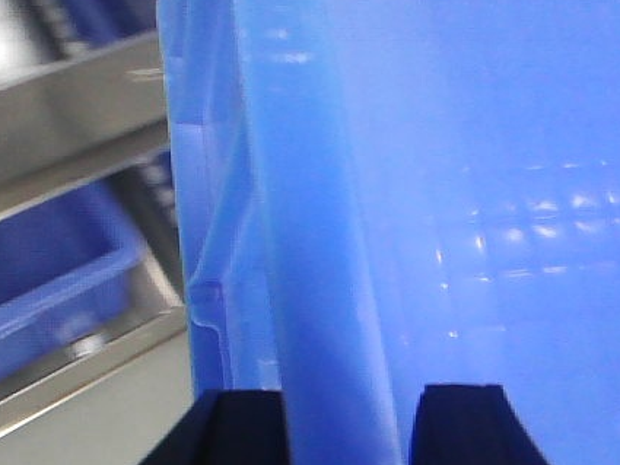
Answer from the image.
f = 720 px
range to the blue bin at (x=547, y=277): 29.1 cm
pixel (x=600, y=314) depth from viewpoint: 28.4 cm
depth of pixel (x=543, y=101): 31.9 cm
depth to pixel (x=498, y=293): 28.2 cm
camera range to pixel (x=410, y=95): 30.2 cm
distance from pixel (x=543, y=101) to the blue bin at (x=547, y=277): 8.3 cm
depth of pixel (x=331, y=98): 11.3 cm
